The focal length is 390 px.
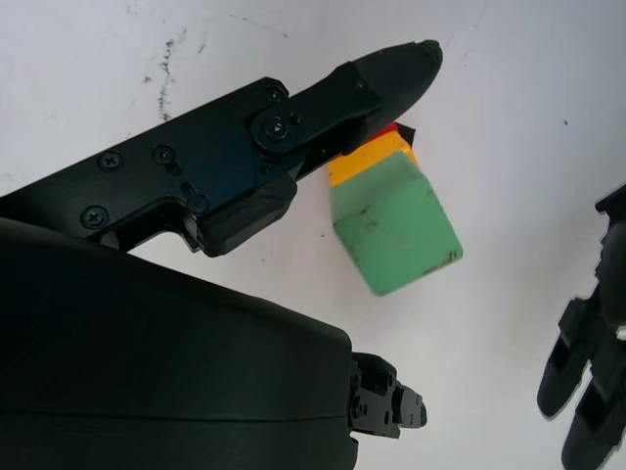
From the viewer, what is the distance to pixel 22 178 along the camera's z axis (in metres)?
0.30

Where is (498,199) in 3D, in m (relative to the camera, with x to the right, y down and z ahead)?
(0.152, -0.032, 0.328)

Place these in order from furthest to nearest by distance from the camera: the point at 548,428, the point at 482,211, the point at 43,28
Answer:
the point at 548,428, the point at 482,211, the point at 43,28

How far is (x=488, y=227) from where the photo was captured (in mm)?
340

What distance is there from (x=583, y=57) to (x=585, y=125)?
52 mm

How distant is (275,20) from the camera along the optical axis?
10.43 inches

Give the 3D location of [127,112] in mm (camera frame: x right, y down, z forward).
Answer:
(-145, -93, 286)

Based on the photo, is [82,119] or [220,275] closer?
[82,119]

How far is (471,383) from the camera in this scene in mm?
420

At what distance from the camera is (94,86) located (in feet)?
0.91

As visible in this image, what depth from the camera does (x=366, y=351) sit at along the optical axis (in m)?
0.39

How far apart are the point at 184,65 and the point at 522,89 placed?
0.25 meters

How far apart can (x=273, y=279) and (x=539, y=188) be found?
24.5cm

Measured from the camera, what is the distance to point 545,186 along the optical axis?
1.069ft

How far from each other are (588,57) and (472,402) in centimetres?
35.6

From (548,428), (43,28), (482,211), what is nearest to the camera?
(43,28)

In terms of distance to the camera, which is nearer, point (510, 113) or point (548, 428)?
point (510, 113)

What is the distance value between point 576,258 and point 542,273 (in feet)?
0.11

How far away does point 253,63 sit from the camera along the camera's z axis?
10.82 inches

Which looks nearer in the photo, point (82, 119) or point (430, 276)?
point (82, 119)

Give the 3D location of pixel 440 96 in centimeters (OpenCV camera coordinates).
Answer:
(9.1, -10.6, 29.0)

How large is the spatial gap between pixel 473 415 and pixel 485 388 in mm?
43

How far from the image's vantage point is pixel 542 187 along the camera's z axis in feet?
1.07
